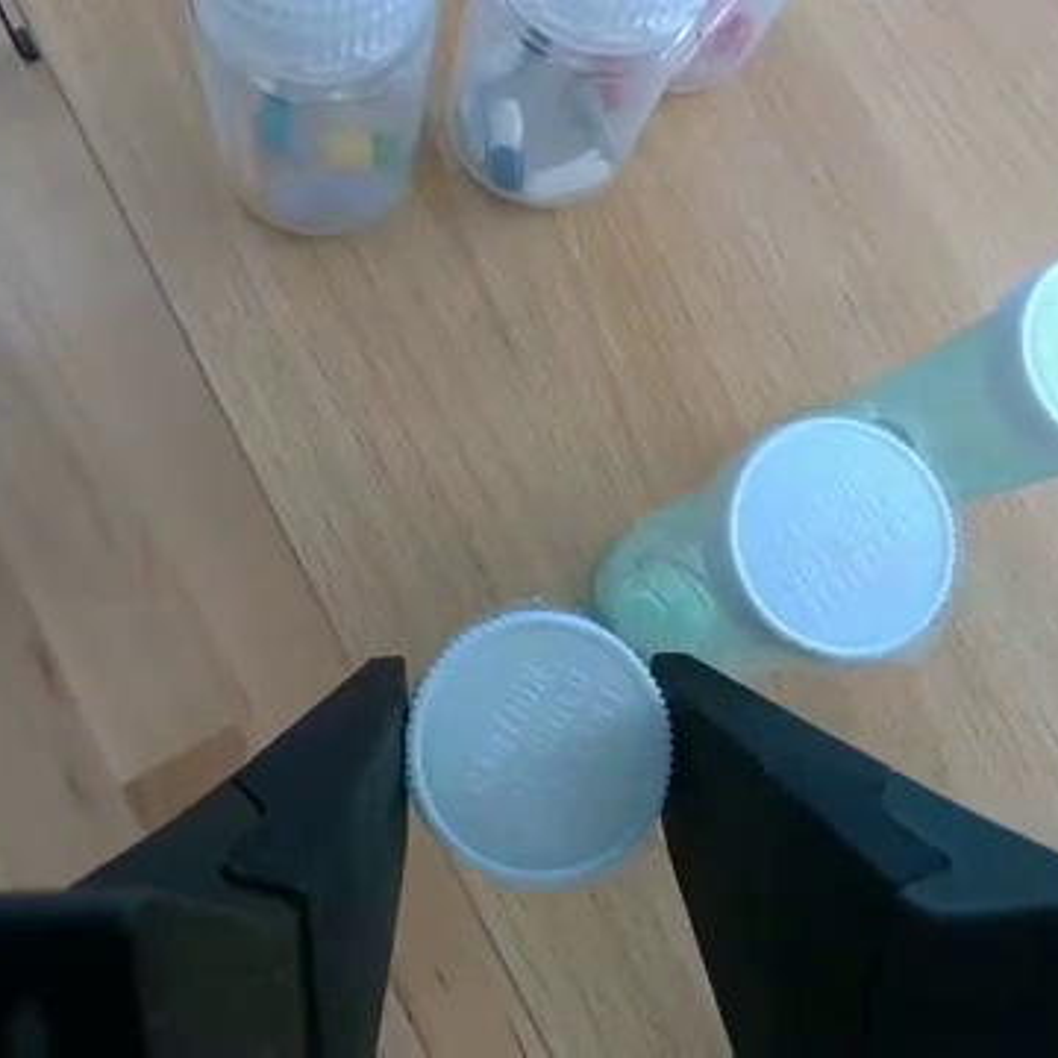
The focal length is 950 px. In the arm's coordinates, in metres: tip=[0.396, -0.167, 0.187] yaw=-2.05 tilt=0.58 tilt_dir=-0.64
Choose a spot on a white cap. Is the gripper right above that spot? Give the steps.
White cap: at (536, 715)
Going straight down, the gripper lands at: (546, 691)
Gap right in the image ~ -0.005 m
Gap up in the image ~ -0.004 m
Image right, in the arm's axes = (cos(yaw), sin(yaw)) = (cos(-2.05), sin(-2.05)) = (-0.461, -0.887)
Image up, in the arm's axes = (-sin(yaw), cos(yaw)) = (0.887, -0.461)
Move = gap right * image right + gap up * image up = -0.005 * (-0.461, -0.887) + (-0.004) * (0.887, -0.461) = (-0.001, 0.006) m
New position = tip + move = (0.396, -0.167) + (-0.001, 0.006) = (0.395, -0.161) m
Distance to move = sqrt((-0.001)**2 + 0.006**2) = 0.006 m
Lined up (within 0.02 m)? 0.006 < 0.02, so yes
